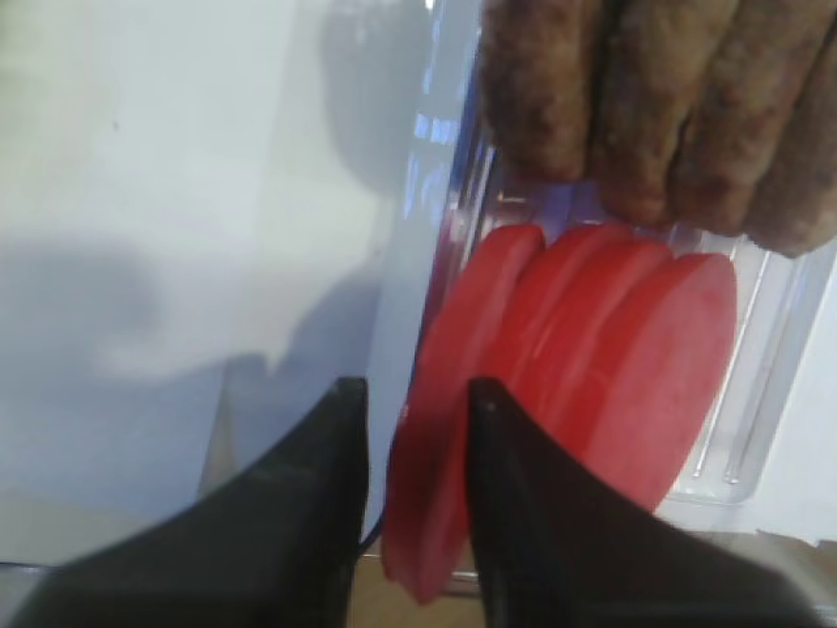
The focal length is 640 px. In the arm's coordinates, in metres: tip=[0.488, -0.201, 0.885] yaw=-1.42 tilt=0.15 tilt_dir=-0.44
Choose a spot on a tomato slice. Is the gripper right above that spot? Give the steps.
Tomato slice: at (425, 517)
Where the gripper would land: (419, 425)
Gap right in the image ~ 0.001 m
Gap up in the image ~ -0.013 m
Image right, in the arm's axes = (cos(yaw), sin(yaw)) = (cos(-1.42), sin(-1.42)) = (0.150, -0.989)
Image up, in the arm's axes = (-sin(yaw), cos(yaw)) = (0.989, 0.150)
Move = gap right * image right + gap up * image up = 0.001 * (0.150, -0.989) + (-0.013) * (0.989, 0.150) = (-0.013, -0.003) m
Target = tip + move = (0.488, -0.201) + (-0.013, -0.003) = (0.475, -0.204) m
Length of the move = sqrt((-0.013)**2 + (-0.003)**2) = 0.013 m
Lined up (within 0.02 m)? 0.013 < 0.02, so yes
